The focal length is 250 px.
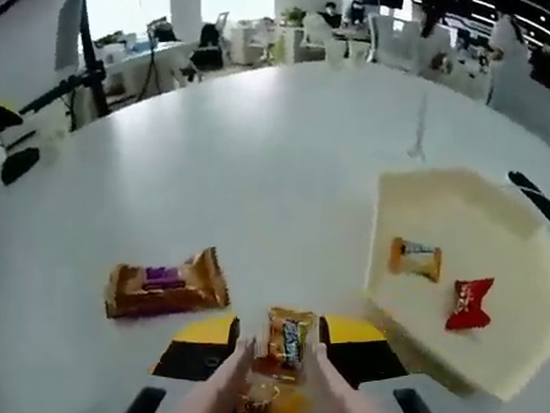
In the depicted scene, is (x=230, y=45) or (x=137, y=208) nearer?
(x=137, y=208)

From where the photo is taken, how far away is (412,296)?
14.5cm

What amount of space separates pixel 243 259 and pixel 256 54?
4.655 metres

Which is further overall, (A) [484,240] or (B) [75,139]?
(B) [75,139]

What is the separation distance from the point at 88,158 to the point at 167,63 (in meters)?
2.020

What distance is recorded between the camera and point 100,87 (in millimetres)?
541

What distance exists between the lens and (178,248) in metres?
0.185

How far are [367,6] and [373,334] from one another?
4.272 metres

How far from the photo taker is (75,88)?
1.319ft

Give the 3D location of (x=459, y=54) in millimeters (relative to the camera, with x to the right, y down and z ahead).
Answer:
(1818, -1488, 1684)

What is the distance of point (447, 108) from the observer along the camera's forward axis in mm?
452

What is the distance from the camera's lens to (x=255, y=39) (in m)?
3.751

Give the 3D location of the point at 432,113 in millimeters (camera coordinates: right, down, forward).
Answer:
(313, -183, 412)

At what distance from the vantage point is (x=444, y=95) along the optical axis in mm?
545

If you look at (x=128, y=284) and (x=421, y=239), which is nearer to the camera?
(x=128, y=284)

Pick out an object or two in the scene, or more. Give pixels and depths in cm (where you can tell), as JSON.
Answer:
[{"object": "counter", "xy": [252, 177], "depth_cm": 25.1}, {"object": "container", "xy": [516, 249]}, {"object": "orange candy", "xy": [289, 338], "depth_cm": 12.7}]

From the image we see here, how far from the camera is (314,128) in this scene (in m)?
0.334

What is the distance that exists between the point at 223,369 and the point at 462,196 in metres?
0.251
